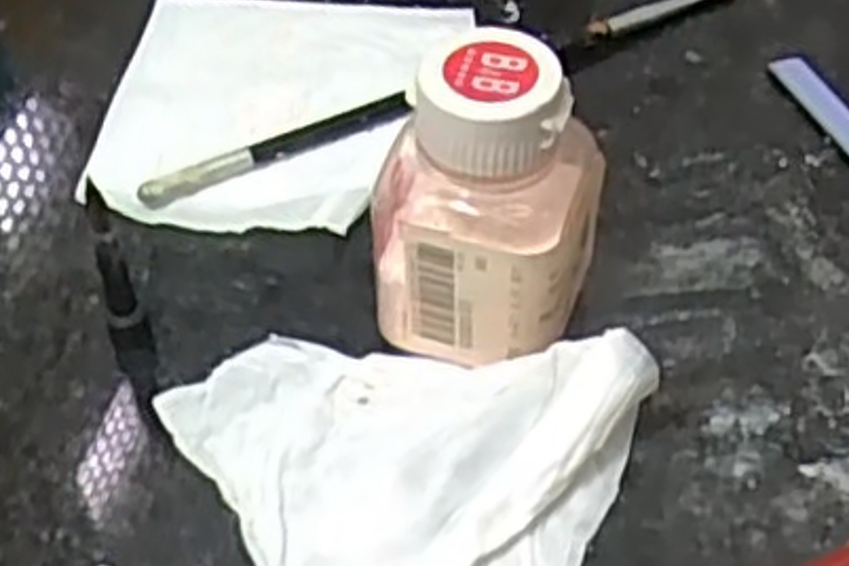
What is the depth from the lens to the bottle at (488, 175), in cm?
27.4
